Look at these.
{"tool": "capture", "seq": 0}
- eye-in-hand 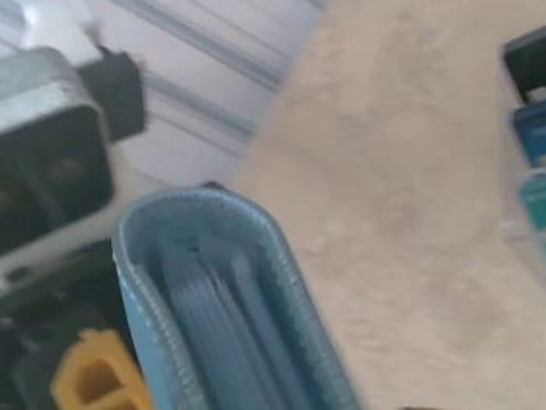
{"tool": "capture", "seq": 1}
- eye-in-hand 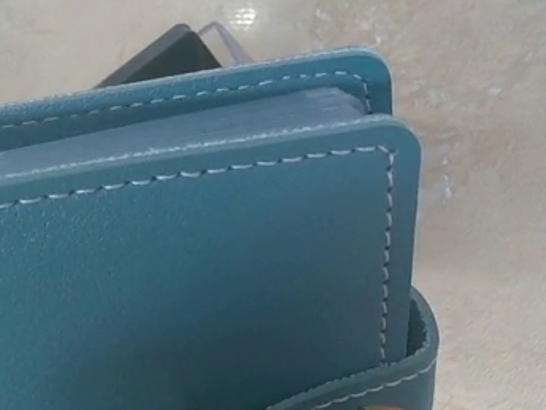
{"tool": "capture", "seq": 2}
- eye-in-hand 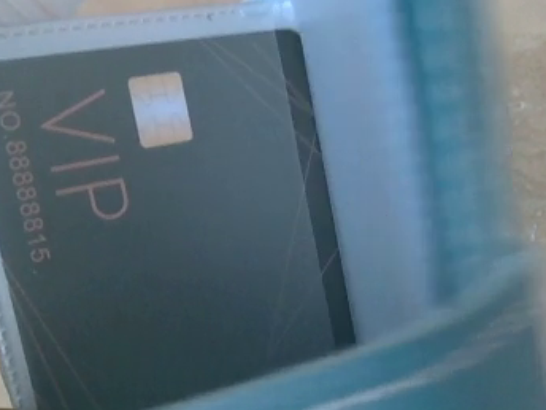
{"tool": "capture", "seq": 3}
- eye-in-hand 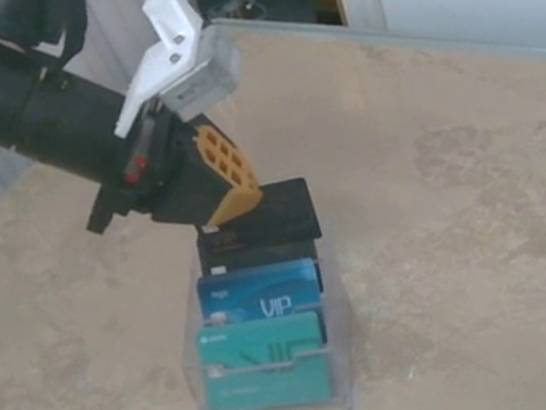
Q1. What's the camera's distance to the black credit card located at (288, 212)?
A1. 450 millimetres

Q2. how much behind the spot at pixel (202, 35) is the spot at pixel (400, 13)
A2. 485 millimetres

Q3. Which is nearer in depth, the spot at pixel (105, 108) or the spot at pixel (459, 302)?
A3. the spot at pixel (105, 108)

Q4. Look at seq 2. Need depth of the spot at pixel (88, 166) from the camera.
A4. 92 millimetres

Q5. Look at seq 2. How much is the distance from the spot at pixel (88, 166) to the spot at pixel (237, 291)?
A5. 30 millimetres

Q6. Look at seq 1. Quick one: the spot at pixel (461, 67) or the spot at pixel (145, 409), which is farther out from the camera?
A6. the spot at pixel (461, 67)

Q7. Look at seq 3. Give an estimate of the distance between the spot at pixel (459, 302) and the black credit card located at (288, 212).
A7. 137 millimetres

